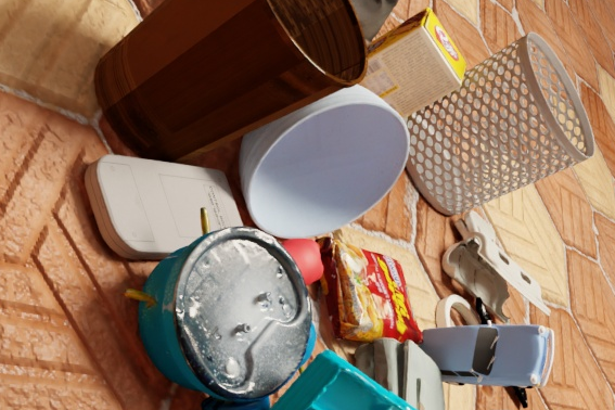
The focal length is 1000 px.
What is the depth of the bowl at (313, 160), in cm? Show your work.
Edge pixels: (245, 205), (408, 129)
Actual size across the view ≈ 15.1 cm
Size in pixels = √((408 - 245)² + (205 - 129)²) = 180 px
Depth = focal length · actual size / size in pixels = 1000 · 15.1 / 180 = 83.9 cm
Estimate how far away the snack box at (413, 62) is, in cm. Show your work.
Edge pixels: (362, 85), (448, 33)
Actual size across the view ≈ 11.4 cm
Size in pixels = √((448 - 362)² + (85 - 33)²) = 100 px
Depth = focal length · actual size / size in pixels = 1000 · 11.4 / 100 = 114.0 cm
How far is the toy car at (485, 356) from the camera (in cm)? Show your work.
Edge pixels: (418, 345), (553, 349)
Actual size across the view ≈ 12.6 cm
Size in pixels = √((553 - 418)² + (349 - 345)²) = 135 px
Depth = focal length · actual size / size in pixels = 1000 · 12.6 / 135 = 93.3 cm
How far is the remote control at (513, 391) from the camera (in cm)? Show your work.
Edge pixels: (475, 298), (525, 408)
Actual size across the view ≈ 13.9 cm
Size in pixels = √((525 - 475)² + (408 - 298)²) = 121 px
Depth = focal length · actual size / size in pixels = 1000 · 13.9 / 121 = 114.9 cm
